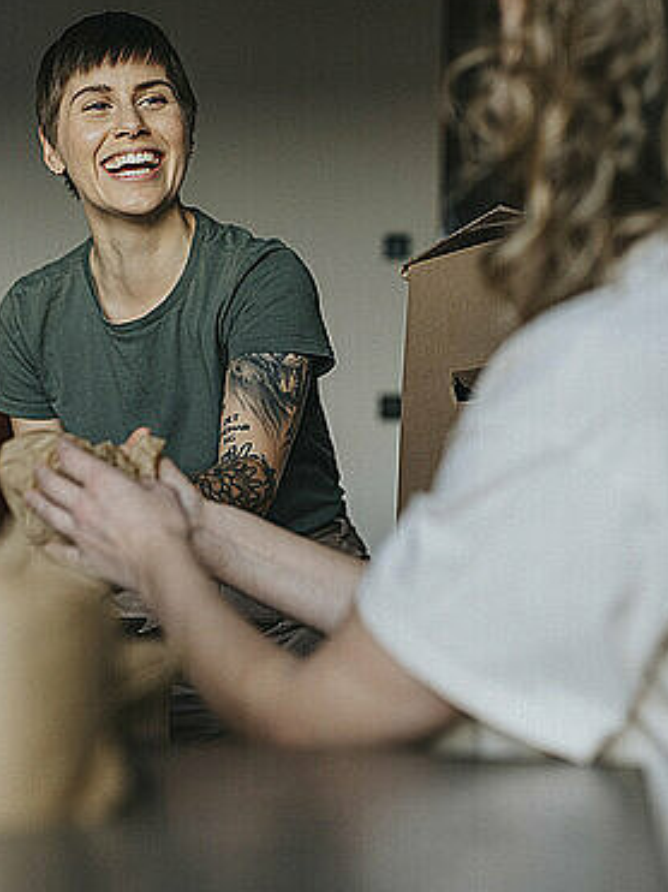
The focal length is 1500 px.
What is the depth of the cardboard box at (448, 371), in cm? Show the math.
Edge pixels: (511, 209), (398, 512)
True size ≈ 35.1 cm
Size in the image = √((511 − 398)² + (512 − 209)²) = 323 px
Distance = focal length × true size ÷ size in the image = 1500 × 35.1 ÷ 323 = 163.0 cm
